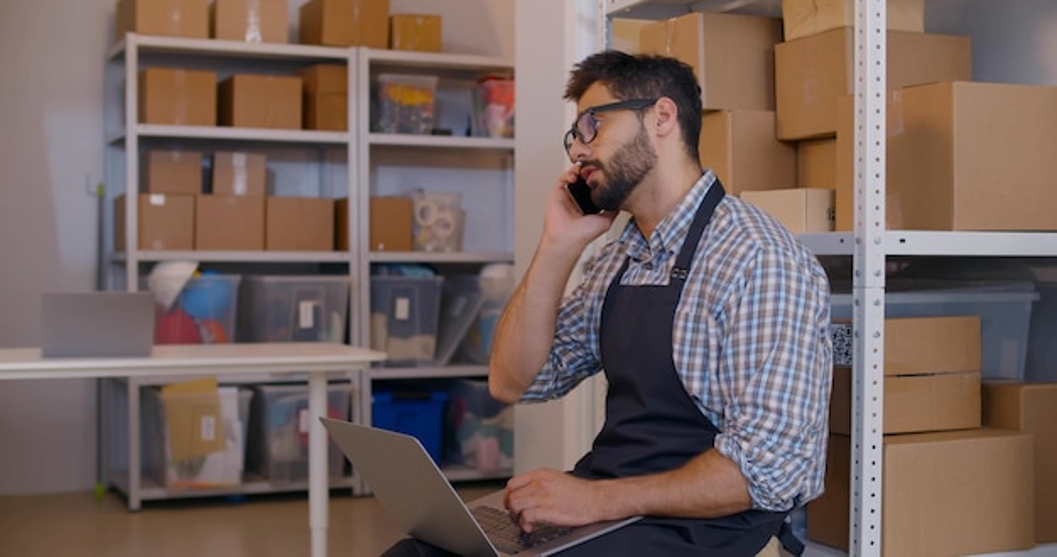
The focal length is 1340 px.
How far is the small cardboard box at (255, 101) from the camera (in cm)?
539.5
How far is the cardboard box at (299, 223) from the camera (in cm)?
543.0
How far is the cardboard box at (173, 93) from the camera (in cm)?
527.3
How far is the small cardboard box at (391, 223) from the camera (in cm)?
555.9
